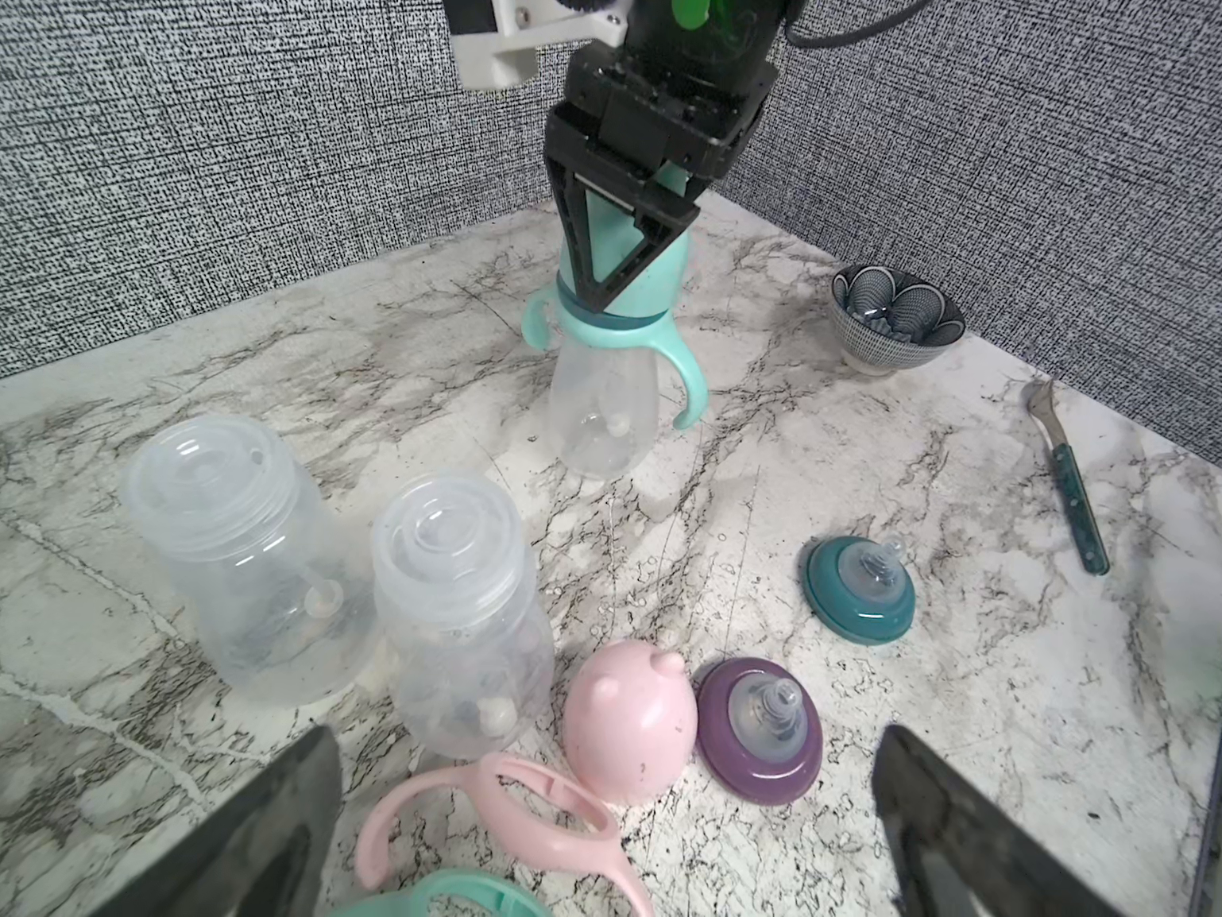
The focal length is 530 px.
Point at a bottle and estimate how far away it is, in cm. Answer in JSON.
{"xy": [221, 497], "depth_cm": 18.2}
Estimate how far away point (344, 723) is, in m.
0.259
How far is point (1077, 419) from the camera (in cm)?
46.9
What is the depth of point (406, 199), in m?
0.542
